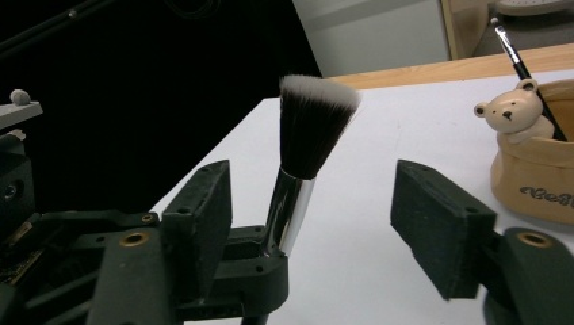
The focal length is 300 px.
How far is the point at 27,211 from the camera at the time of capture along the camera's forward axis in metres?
0.12

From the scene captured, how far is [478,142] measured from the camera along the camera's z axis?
29.2 centimetres

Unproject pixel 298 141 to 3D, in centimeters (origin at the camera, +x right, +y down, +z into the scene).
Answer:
(0.4, -0.6, 9.2)

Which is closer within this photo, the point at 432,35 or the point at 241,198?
the point at 241,198

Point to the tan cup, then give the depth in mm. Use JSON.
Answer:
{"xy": [534, 176], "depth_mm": 189}

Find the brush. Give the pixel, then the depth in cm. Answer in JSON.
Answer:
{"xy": [307, 136], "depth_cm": 9.1}

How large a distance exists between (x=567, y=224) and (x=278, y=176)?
21.5 cm

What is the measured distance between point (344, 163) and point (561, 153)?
8.54 inches

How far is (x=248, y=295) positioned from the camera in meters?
0.11

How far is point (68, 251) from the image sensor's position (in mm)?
122

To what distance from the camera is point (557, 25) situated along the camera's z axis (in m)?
1.39

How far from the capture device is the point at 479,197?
248 mm

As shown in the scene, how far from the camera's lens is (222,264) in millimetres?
113

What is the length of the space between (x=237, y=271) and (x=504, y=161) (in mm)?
199

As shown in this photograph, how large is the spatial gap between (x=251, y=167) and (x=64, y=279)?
35.3 cm

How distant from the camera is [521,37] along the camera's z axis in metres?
1.45

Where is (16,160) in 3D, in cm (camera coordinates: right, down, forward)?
(-10.0, -0.1, 10.9)

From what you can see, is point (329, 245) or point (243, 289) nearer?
point (243, 289)

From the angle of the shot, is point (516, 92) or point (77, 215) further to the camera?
point (516, 92)
